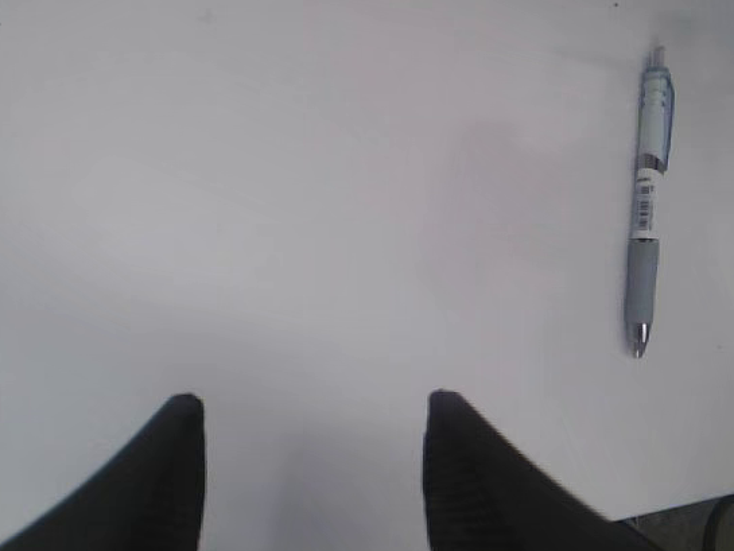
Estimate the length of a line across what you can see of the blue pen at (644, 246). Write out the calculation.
True size: about 14.9 cm
Edges: (636, 357), (660, 47)
Size in the image = sqrt((660 - 636)^2 + (357 - 47)^2) = 311 px
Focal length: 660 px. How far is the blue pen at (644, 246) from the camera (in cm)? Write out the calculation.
Depth = focal length * true size / size in the image = 660 * 14.9 / 311 = 31.6 cm
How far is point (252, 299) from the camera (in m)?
0.296
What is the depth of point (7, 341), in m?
0.284
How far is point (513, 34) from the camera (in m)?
0.317
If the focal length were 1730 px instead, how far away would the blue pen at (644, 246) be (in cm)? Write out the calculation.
Depth = focal length * true size / size in the image = 1730 * 14.9 / 311 = 82.9 cm
